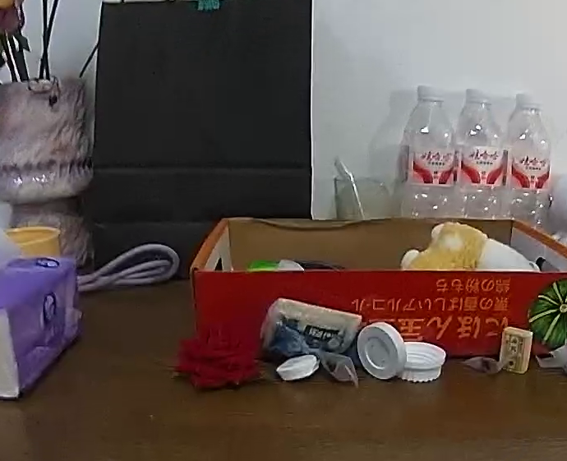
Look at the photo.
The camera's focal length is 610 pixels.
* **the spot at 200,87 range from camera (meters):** 0.688
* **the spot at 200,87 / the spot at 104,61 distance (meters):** 0.120
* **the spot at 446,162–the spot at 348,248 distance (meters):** 0.177
